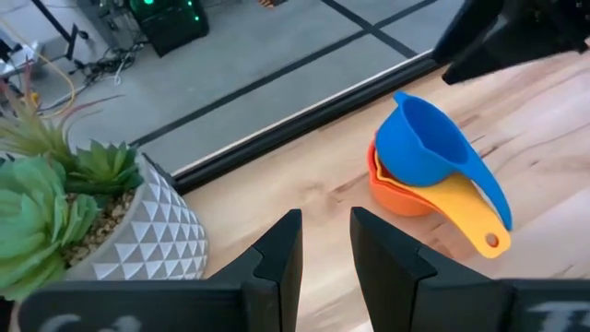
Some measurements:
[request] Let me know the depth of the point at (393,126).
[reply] 245 mm.
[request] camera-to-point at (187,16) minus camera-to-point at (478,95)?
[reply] 1703 mm.
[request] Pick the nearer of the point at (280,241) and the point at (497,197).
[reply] The point at (280,241).
